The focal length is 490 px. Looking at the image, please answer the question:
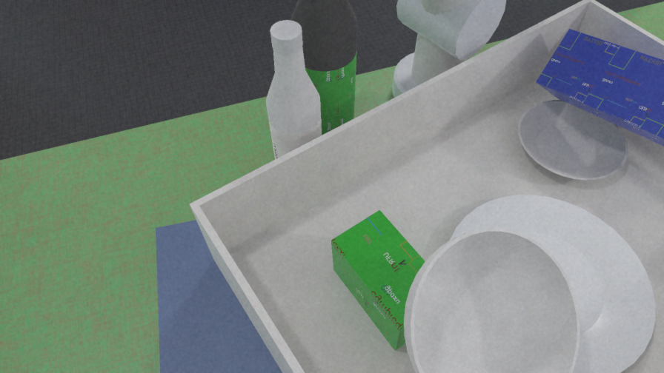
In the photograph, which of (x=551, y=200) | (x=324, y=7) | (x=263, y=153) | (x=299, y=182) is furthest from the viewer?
(x=263, y=153)

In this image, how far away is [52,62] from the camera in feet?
5.87

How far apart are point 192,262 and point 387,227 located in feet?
0.78

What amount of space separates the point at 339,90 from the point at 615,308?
39.0cm

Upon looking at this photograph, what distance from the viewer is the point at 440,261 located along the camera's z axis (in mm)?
451

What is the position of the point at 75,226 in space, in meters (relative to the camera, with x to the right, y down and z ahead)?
(-0.319, 0.050, 0.615)

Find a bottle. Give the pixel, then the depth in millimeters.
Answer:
[291,92], 511 millimeters

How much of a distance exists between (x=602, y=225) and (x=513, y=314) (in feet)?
0.66

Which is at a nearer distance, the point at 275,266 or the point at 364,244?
the point at 364,244

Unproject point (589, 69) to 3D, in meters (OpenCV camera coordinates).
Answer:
(0.316, -0.144, 0.608)

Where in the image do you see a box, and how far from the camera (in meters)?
(378,271), 0.493 meters

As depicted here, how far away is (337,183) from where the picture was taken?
2.029 ft

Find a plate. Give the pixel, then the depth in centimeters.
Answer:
(572, 140), 67.9 centimeters

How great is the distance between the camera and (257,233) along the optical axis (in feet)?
1.93

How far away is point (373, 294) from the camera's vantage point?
1.576 feet

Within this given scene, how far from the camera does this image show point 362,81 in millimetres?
763

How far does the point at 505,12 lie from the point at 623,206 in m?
1.52

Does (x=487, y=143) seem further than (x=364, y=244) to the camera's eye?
Yes

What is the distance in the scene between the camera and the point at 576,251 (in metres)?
0.58

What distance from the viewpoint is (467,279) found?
0.47 metres
